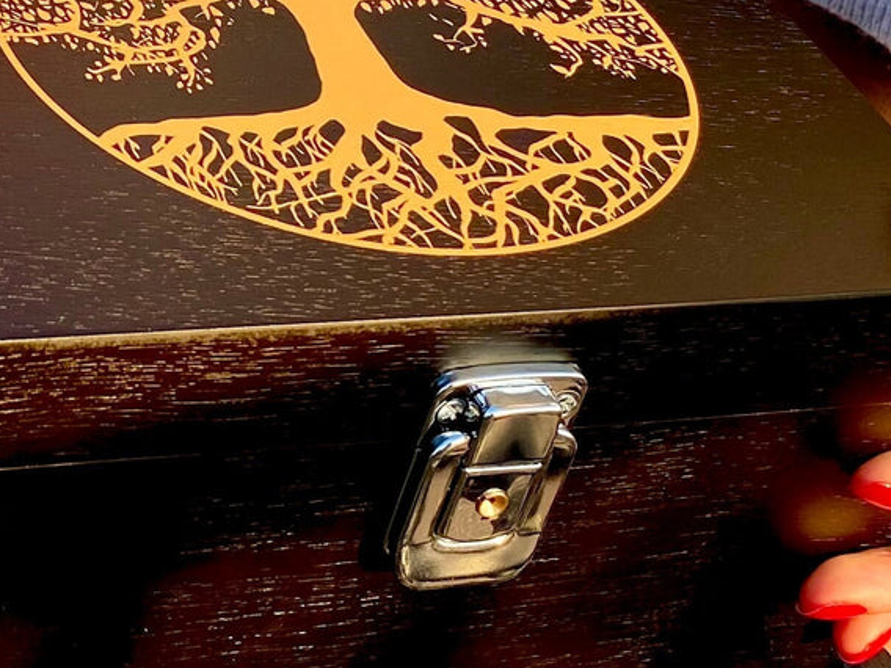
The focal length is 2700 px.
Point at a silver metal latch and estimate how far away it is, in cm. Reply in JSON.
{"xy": [485, 474], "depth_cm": 55.6}
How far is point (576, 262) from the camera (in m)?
0.564
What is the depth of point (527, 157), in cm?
59.4
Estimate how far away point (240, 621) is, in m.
0.565
